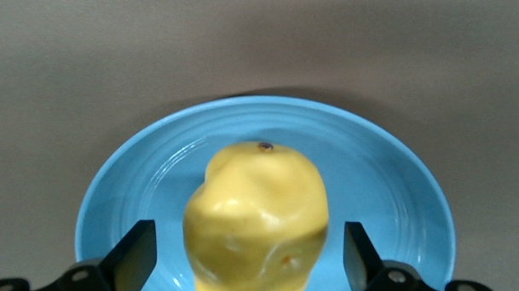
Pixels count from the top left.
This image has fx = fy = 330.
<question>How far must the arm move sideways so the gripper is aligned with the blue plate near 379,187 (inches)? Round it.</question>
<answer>Right: 3 inches.</answer>
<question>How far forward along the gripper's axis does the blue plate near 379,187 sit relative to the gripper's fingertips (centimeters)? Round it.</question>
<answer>2 centimeters.</answer>
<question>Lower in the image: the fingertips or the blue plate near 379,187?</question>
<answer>The fingertips.</answer>
